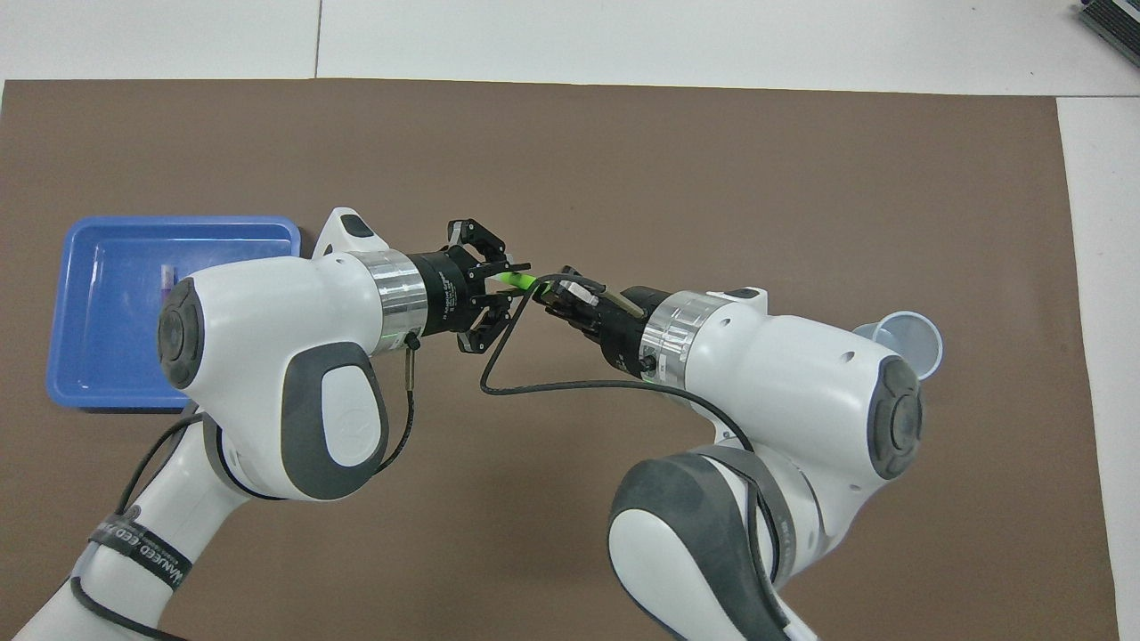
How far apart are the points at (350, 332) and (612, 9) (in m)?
0.751
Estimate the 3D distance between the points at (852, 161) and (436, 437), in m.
0.740
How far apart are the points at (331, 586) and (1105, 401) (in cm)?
111.7
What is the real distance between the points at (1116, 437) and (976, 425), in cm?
19.9
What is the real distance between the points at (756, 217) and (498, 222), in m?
0.383
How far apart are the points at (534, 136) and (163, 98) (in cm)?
56.7
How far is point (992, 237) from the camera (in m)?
0.898
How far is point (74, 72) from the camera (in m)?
0.935
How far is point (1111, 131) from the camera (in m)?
0.932
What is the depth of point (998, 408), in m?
0.863
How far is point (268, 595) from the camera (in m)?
0.815
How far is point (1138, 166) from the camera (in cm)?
92.8
